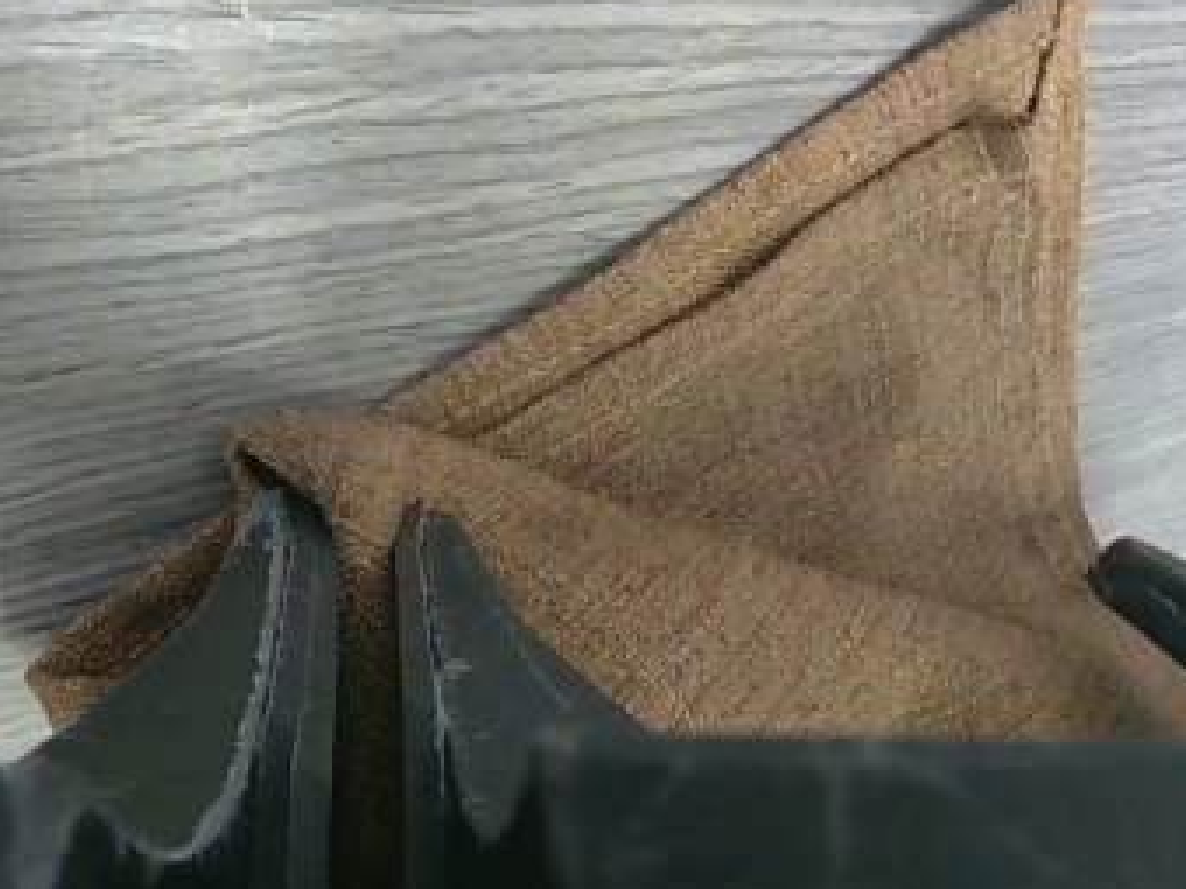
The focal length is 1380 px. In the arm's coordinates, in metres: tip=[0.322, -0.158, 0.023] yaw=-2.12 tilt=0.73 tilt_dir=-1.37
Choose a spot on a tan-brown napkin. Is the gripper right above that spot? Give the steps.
Tan-brown napkin: pixel (809, 386)
Spot straight below the gripper: (302, 479)
Error right in the picture ≈ 0.085 m
Error up in the picture ≈ -0.007 m, ignoring height (the point only appears above the landing spot because of the viewpoint)
Picture right, in the arm's axes = (cos(yaw), sin(yaw)) = (cos(-2.12), sin(-2.12)) = (-0.522, -0.853)
Picture up, in the arm's axes = (-sin(yaw), cos(yaw)) = (0.853, -0.522)
Move = error right × picture right + error up × picture up = 0.085 × (-0.522, -0.853) + (-0.007) × (0.853, -0.522) = (-0.050, -0.069) m
Goal = tip + move = (0.322, -0.158) + (-0.050, -0.069) = (0.272, -0.227) m
Distance to move = √((-0.050)² + (-0.069)²) = 0.085 m
Lined up (within 0.02 m)? 0.085 ≥ 0.02, so no
